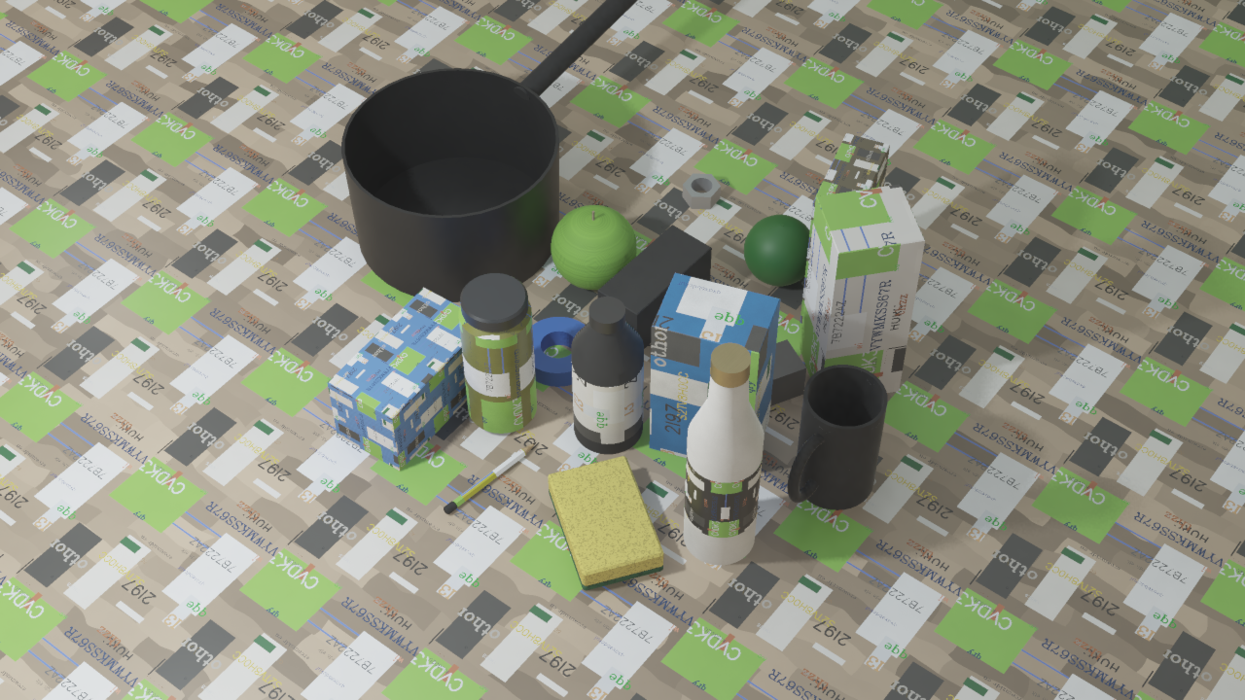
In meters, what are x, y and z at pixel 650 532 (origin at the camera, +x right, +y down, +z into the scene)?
(0.023, 0.150, 1.549)

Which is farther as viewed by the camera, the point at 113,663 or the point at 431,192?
the point at 431,192

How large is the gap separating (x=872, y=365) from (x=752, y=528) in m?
0.20

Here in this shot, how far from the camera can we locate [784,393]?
5.454ft

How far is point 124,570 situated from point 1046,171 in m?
0.96

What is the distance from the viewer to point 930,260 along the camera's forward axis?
5.851 ft

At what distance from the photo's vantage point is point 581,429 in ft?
5.33

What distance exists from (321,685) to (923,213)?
745 mm

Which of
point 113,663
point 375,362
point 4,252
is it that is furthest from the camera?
point 4,252

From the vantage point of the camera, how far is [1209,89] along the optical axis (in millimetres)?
1939

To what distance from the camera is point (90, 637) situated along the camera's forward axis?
151.3 centimetres

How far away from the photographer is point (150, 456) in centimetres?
163.2

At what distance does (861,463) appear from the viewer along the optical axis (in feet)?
5.08

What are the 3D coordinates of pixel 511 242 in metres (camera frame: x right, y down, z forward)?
(-0.101, -0.098, 1.711)

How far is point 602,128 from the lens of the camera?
1902mm

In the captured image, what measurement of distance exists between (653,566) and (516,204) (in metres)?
0.36

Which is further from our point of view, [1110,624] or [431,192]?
[431,192]
